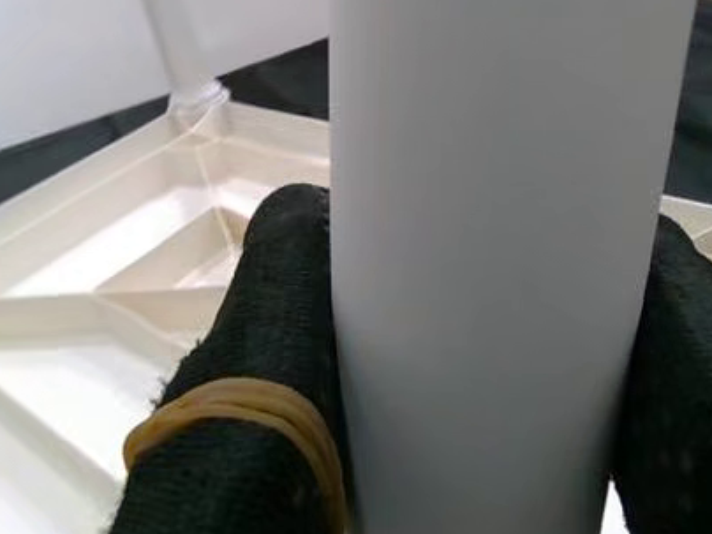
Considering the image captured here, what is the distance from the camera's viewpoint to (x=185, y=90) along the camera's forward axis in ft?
1.822

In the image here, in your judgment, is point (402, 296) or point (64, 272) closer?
point (402, 296)

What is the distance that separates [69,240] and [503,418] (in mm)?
488

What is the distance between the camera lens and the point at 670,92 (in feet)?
0.191

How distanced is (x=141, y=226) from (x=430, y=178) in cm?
49.3

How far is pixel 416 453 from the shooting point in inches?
2.66

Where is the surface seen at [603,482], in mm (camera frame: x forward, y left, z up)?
(76, -26, -23)

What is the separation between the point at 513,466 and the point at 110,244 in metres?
0.481

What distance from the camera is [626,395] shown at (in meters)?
0.071

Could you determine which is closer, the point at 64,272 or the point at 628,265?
the point at 628,265

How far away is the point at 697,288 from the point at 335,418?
0.038m

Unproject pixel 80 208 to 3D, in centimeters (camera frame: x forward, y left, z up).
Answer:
(51.5, 19.6, 4.2)

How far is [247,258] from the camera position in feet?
0.259

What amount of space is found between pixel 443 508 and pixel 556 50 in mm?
44

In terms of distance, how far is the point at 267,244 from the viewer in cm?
7.9

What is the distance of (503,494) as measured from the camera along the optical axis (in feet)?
0.225

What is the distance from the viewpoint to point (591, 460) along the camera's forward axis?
7.1 centimetres

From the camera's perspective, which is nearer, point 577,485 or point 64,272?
point 577,485

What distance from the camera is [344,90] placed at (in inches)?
2.41

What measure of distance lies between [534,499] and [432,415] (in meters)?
0.015

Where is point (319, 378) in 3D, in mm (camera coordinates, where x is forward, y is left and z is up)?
(64, 3, -10)
